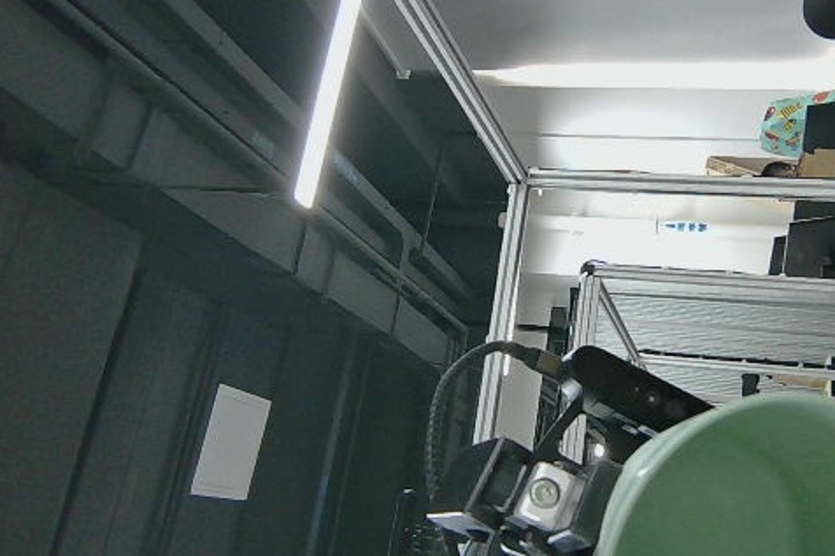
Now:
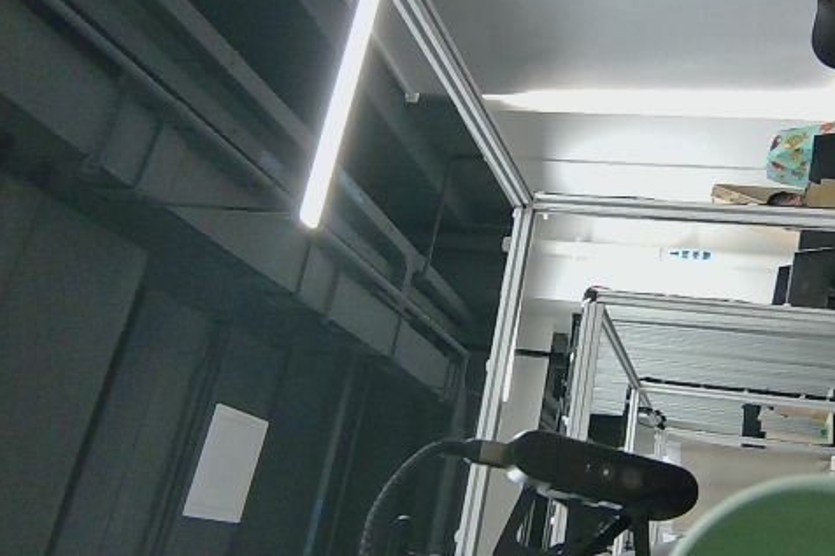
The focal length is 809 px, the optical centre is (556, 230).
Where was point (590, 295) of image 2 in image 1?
[587, 269]
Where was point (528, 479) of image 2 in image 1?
moved
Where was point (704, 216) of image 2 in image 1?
[699, 188]
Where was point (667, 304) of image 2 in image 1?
[665, 276]
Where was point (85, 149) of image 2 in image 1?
[76, 134]
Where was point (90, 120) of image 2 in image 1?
[81, 104]
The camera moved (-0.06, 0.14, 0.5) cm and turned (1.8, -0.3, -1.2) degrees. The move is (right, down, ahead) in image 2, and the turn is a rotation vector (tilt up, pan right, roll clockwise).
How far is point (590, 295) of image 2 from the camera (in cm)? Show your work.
Match in image 1: (587, 269)
Lens distortion: small
Without the rotation = (587, 269) rotated by (-1.8, 0.3, 1.2) degrees = (590, 295)
Disparity in x = 590 - 590 = 0 px, too small to triangulate
Depth by eye ~ 205.9 cm
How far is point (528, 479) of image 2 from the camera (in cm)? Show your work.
Match in image 1: it moved, so can't triangulate
Depth by eye ~ 36.6 cm
